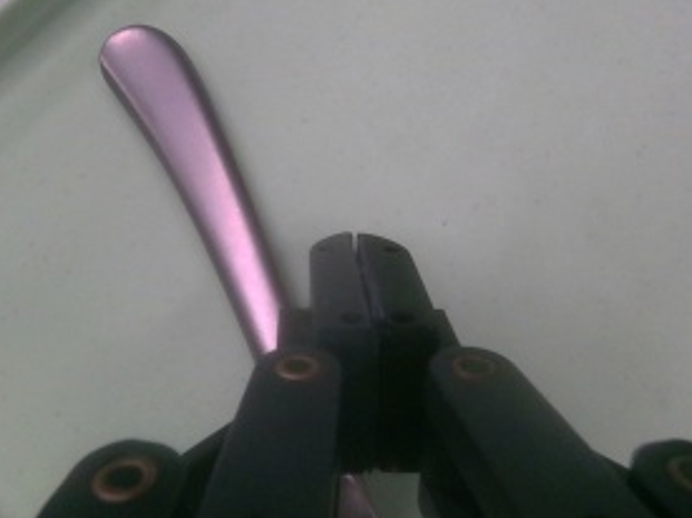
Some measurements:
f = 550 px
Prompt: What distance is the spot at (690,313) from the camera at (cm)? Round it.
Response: 12 centimetres or so.

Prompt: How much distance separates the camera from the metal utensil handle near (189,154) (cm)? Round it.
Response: 12 centimetres from the camera.

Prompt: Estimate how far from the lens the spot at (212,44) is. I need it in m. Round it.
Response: Depth: 0.13 metres.

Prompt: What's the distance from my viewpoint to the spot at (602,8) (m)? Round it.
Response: Maybe 0.14 metres.

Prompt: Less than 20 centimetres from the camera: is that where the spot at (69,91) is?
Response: yes

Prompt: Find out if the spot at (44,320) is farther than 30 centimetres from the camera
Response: no

